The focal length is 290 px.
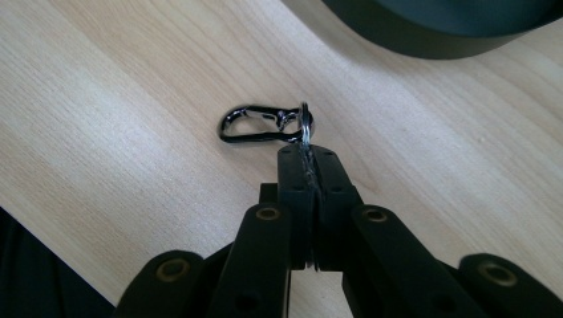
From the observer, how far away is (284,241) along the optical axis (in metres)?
0.06

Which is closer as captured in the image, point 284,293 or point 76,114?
point 284,293

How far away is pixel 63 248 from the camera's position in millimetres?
143

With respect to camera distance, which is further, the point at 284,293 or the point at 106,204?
the point at 106,204

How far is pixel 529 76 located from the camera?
150mm

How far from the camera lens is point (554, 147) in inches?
5.94

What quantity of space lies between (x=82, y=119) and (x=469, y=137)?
19.8 centimetres

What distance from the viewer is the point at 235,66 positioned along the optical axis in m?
0.15

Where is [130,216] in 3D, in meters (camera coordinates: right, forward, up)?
(-0.075, 0.144, -0.029)

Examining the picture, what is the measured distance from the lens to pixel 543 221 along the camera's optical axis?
0.495 feet

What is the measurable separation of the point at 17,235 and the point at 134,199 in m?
0.07

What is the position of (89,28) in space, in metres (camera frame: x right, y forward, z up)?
(-0.096, 0.144, 0.066)

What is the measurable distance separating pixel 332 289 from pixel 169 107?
124 mm

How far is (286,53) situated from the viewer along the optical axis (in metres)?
0.15

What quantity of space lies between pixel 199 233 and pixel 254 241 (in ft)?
0.30

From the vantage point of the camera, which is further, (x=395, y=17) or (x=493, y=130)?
(x=493, y=130)

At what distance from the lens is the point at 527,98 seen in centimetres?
15.0

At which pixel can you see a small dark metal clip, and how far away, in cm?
(256, 123), 14.6 cm
